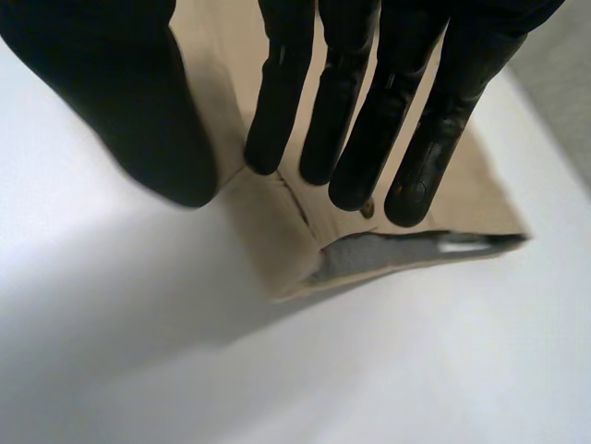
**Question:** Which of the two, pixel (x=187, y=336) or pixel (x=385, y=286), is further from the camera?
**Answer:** Pixel (x=385, y=286)

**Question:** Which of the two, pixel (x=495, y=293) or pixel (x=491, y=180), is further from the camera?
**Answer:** Pixel (x=491, y=180)

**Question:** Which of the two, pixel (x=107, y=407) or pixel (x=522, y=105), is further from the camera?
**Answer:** Pixel (x=522, y=105)

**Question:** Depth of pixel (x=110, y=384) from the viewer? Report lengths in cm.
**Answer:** 16.6 centimeters

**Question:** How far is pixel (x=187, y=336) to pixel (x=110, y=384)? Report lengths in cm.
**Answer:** 4.1 centimeters

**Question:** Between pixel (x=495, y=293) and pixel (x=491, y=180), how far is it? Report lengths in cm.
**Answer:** 15.7 centimeters

